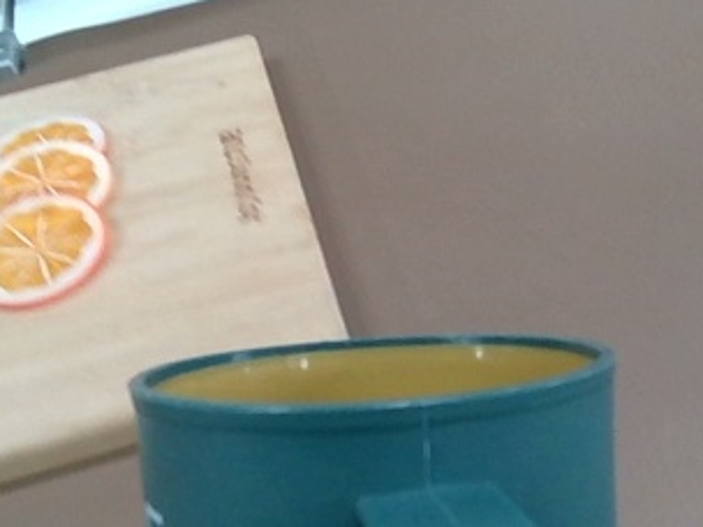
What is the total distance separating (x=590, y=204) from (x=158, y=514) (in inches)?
11.23

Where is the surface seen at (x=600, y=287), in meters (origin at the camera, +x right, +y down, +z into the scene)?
(0.097, 0.009, 0.341)

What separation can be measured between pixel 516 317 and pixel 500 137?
11.5cm

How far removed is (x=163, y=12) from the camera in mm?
562

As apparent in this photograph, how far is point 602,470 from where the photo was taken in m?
0.128

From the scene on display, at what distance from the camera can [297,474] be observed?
11.4 cm

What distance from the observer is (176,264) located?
0.366 meters

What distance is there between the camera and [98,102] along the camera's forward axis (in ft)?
1.519

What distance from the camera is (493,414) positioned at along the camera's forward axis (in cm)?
11.5

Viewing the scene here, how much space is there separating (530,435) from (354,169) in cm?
31.0

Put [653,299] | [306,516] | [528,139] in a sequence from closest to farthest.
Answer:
[306,516] < [653,299] < [528,139]

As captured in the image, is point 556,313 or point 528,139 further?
point 528,139

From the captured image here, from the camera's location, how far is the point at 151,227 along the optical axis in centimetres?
38.4

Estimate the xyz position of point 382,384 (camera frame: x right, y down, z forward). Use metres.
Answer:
(0.006, 0.023, 0.170)

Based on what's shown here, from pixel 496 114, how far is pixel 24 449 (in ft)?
0.837

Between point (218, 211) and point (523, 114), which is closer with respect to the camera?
point (218, 211)

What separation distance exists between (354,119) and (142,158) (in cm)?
10.2

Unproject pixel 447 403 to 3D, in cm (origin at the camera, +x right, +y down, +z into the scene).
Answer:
(1.2, 1.8, 11.3)

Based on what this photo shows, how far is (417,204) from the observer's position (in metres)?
0.394

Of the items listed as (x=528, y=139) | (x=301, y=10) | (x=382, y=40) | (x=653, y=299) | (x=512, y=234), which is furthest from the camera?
(x=301, y=10)

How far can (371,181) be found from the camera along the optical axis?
410 mm

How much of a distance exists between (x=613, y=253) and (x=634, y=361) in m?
0.057

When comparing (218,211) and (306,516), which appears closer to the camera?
(306,516)
